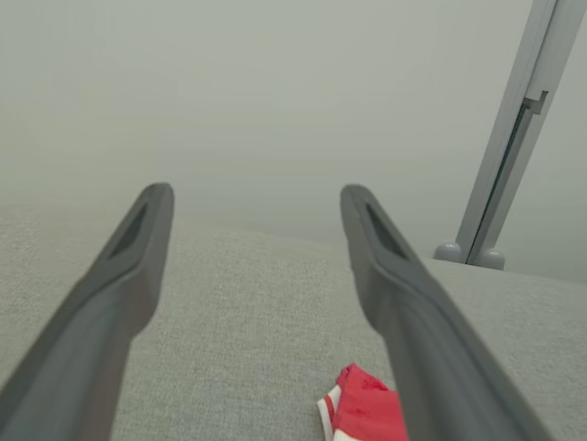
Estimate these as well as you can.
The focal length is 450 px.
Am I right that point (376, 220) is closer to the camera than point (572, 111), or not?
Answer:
Yes.
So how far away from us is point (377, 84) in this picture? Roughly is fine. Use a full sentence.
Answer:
The camera sees point (377, 84) at a depth of 65cm.
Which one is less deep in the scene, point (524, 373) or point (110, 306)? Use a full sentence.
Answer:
In the depth comparison of point (524, 373) and point (110, 306), the closer one is point (110, 306).
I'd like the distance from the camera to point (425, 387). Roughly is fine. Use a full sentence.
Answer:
The camera sees point (425, 387) at a depth of 7cm.
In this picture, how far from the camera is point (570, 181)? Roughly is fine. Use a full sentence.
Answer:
From the lens, point (570, 181) is about 70cm away.
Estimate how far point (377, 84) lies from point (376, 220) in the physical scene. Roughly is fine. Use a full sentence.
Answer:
A string stretched from point (376, 220) to point (377, 84) would measure 60cm.
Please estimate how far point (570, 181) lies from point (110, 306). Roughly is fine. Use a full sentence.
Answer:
Taking depth into account, point (570, 181) and point (110, 306) are 78cm apart.
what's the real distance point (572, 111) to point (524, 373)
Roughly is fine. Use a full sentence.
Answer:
The direct distance between point (572, 111) and point (524, 373) works out to 49cm.
